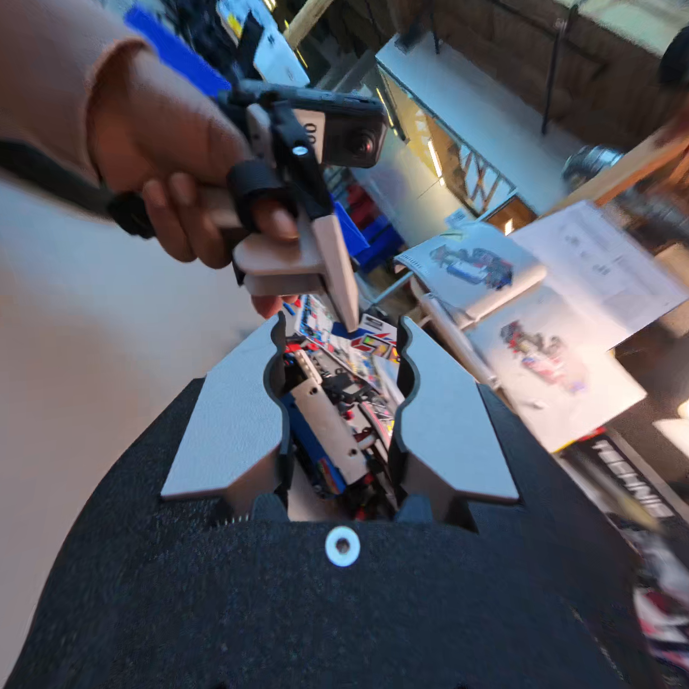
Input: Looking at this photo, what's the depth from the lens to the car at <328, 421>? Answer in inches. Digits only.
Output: 10.2
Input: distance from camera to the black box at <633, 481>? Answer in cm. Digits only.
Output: 45.6
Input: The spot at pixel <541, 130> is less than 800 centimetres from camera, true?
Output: yes
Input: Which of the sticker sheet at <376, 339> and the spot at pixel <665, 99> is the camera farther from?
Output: spot at pixel <665, 99>
